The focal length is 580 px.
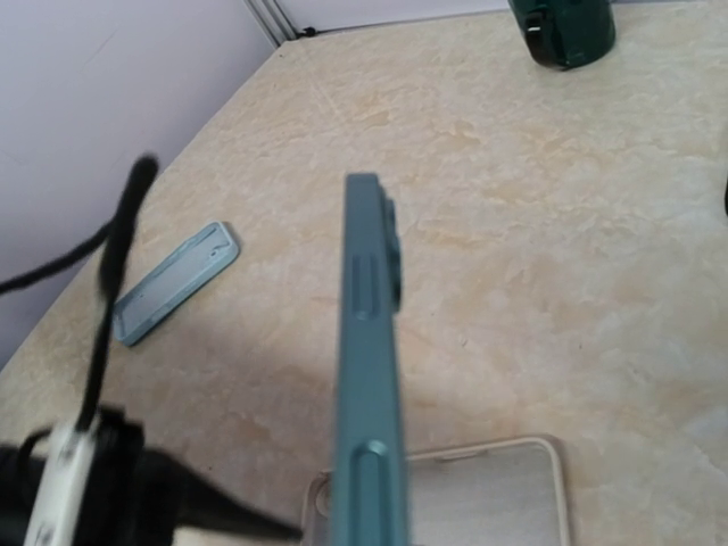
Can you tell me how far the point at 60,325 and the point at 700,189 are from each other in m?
0.665

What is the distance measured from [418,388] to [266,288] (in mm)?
191

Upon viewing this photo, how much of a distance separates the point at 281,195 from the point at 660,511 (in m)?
0.449

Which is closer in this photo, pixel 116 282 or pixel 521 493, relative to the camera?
pixel 116 282

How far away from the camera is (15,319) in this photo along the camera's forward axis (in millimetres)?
702

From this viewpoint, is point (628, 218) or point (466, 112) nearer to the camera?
point (628, 218)

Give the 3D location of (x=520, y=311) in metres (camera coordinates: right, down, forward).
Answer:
(0.103, 0.024, 0.361)

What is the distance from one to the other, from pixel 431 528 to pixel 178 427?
9.18 inches

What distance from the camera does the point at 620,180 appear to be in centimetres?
38.8

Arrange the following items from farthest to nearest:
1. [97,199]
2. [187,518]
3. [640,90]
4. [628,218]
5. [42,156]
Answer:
[97,199]
[42,156]
[640,90]
[628,218]
[187,518]

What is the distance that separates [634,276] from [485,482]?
0.154 metres

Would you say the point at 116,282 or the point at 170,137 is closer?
the point at 116,282

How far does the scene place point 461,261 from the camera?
0.413m

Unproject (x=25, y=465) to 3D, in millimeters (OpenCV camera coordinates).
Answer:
(-141, 81, 218)

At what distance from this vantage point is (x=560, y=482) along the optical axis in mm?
280

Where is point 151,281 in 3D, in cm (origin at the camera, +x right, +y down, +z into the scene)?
(-21.8, 0.9, 59.2)

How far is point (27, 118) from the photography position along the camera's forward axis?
2.197ft

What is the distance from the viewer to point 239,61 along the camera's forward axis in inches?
35.17

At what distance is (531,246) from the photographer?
0.390 meters

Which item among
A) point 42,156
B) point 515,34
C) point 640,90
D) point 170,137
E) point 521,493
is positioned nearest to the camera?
point 521,493

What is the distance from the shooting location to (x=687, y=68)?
1.388ft

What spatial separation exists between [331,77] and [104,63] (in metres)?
0.318

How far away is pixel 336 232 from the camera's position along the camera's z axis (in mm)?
502
